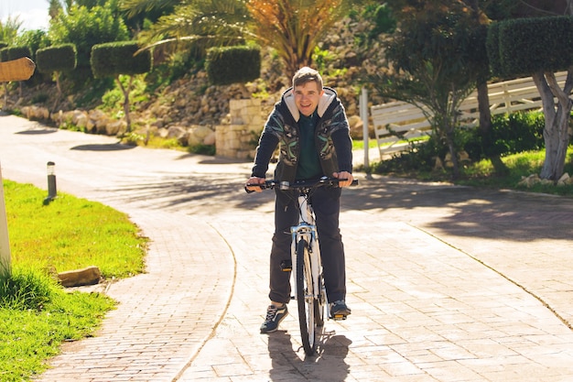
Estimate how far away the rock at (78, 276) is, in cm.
796.5
